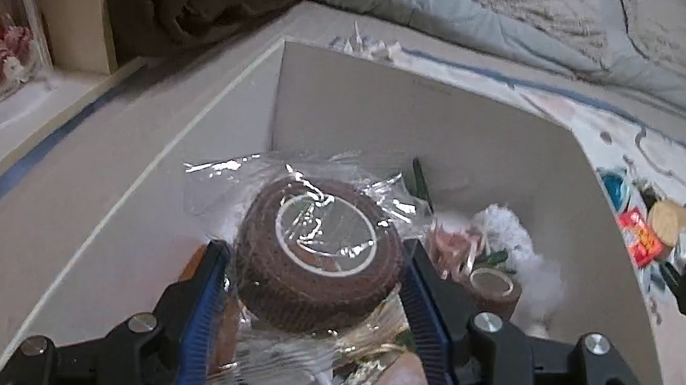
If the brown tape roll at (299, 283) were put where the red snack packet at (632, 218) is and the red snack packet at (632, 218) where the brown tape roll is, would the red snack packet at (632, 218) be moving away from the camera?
no

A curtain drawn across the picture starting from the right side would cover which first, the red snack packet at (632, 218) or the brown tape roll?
the red snack packet

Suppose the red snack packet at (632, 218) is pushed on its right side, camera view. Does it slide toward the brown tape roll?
yes

